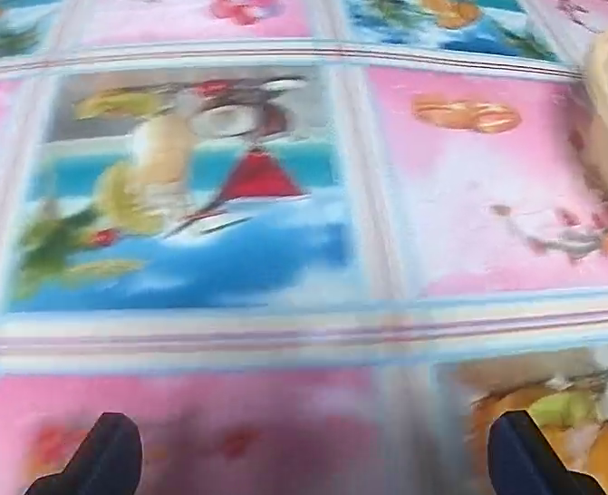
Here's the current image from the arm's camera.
Operator: I need the actual distance from the point at (112,229) to the point at (233,432), not the on-screen one. I need it in inches.
Robot: It comes to 3 in.
Operator: Quick one: depth of the point at (226,159)? I need it in inches.
Robot: Depth: 9 in.
Operator: Which of the point at (130,52) and the point at (482,263) is at the front, depth-wise?
Robot: Closer: the point at (482,263)
Operator: How far into the scene is the point at (508,199), counting from the camera? I need it in inches.
Robot: About 9 in from the camera.
Operator: Is the camera closer to the point at (233,432) than to the point at (19,177)? (yes/no)
Robot: Yes.
